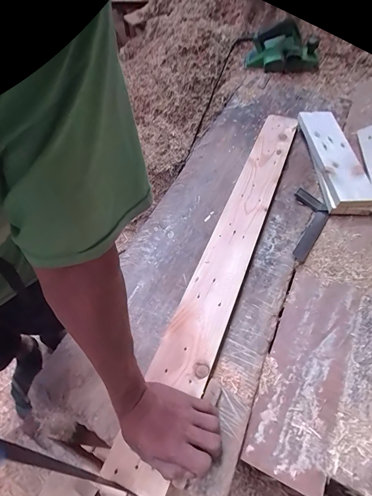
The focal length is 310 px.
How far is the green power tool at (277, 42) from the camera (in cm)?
94.8
